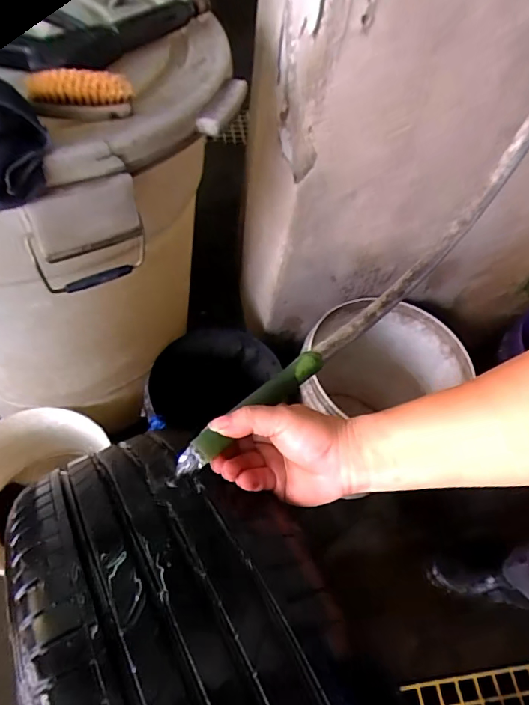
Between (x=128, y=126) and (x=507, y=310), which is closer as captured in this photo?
(x=128, y=126)

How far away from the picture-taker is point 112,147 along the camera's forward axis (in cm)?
44.6

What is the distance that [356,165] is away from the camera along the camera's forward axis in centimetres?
66.5

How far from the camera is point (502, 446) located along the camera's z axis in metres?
0.334

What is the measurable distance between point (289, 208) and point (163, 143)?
0.264 m

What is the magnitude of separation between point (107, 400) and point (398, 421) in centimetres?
65.8

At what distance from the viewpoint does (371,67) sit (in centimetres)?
56.0

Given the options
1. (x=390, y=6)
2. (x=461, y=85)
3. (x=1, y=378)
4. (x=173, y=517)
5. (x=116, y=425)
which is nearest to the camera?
(x=173, y=517)

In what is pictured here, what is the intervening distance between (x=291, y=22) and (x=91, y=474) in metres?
0.643

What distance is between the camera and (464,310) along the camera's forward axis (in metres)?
1.000

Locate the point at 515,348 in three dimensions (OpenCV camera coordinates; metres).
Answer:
(0.506, -0.008, 0.928)

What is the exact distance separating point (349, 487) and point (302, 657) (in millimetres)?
125

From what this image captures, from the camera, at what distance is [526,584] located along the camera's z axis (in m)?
0.822

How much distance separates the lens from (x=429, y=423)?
0.356 metres

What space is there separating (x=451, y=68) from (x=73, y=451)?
0.945m

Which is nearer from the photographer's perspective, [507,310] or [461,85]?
[461,85]

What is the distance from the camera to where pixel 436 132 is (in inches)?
25.31

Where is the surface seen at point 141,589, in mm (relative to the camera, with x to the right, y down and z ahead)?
(-83, 160, 311)

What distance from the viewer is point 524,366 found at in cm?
35.3

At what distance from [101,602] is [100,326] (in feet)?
1.556

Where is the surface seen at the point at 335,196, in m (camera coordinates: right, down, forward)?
(0.109, -0.240, 0.707)

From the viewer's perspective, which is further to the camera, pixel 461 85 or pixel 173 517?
pixel 461 85

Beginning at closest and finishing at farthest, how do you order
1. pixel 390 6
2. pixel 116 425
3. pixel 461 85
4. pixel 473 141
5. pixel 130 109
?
pixel 130 109
pixel 390 6
pixel 461 85
pixel 473 141
pixel 116 425
